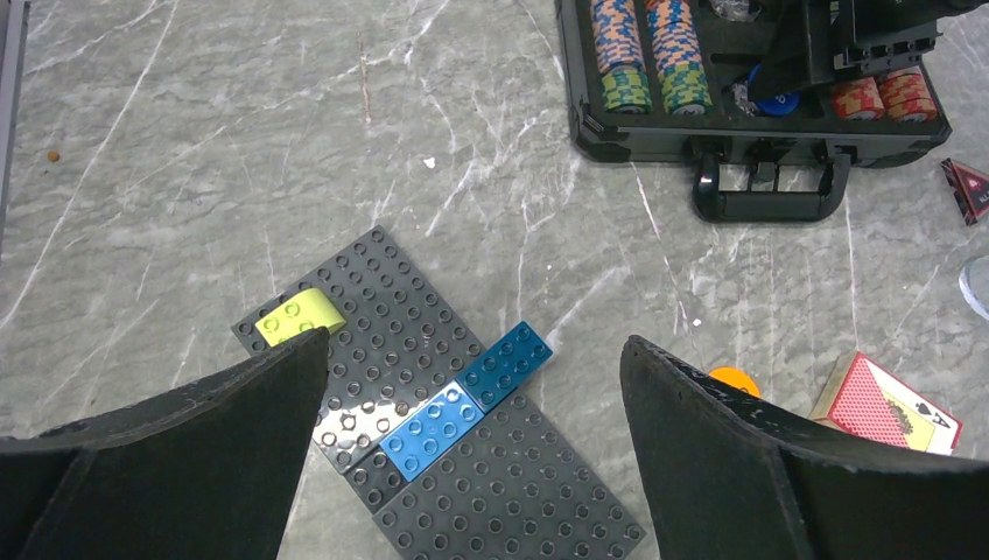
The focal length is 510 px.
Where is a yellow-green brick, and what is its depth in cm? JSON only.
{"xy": [300, 316], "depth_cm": 33.5}
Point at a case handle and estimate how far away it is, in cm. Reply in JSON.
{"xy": [764, 193], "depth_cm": 42.6}
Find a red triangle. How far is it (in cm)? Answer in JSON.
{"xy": [966, 188], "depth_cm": 47.7}
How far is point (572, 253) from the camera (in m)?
0.417
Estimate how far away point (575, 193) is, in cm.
43.7
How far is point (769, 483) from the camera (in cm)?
6.8
